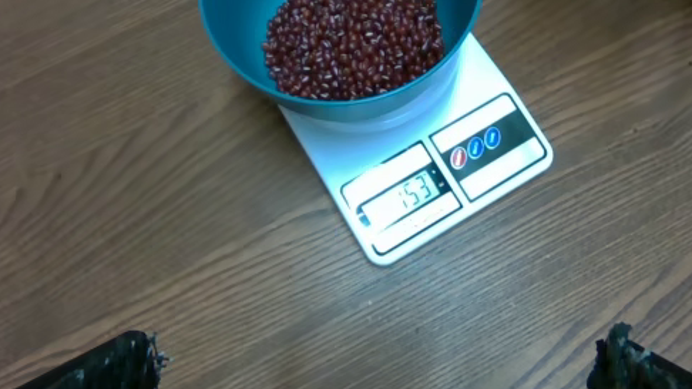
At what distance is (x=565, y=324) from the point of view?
0.302 m

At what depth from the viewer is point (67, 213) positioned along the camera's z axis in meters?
0.362

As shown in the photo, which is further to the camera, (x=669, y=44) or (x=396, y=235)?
(x=669, y=44)

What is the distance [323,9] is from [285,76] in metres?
0.057

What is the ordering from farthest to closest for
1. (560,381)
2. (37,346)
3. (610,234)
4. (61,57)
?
(61,57) → (37,346) → (610,234) → (560,381)

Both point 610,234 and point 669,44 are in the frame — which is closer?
point 610,234

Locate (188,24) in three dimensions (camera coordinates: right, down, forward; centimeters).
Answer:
(-13.1, -14.2, 39.7)

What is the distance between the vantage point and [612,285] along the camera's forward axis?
0.305 meters

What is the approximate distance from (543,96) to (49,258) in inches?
15.34

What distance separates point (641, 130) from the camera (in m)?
0.331

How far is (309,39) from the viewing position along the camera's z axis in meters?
0.321

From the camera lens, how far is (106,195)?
0.363 meters

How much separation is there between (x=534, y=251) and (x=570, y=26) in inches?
7.42

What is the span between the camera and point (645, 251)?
30.8 centimetres

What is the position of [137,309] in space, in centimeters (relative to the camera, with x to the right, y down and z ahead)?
(-14.6, 8.1, 33.6)

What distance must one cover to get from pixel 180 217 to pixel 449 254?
199 mm

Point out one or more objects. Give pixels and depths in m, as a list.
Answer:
- scale (509,158): 0.320 m

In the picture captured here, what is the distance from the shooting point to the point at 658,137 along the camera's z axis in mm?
329
